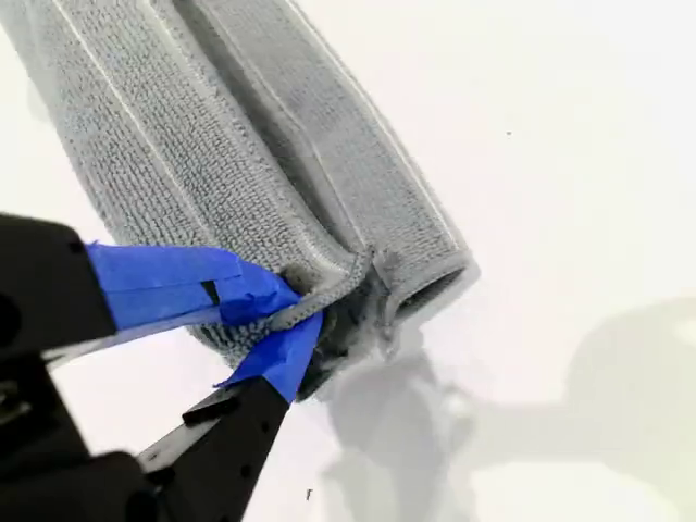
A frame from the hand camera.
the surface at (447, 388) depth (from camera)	0.172 m.
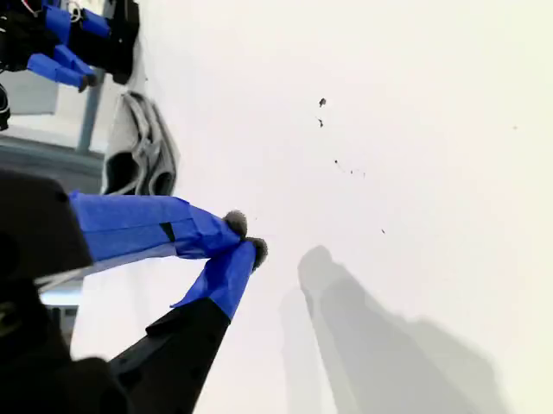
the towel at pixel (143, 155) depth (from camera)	0.341 m.
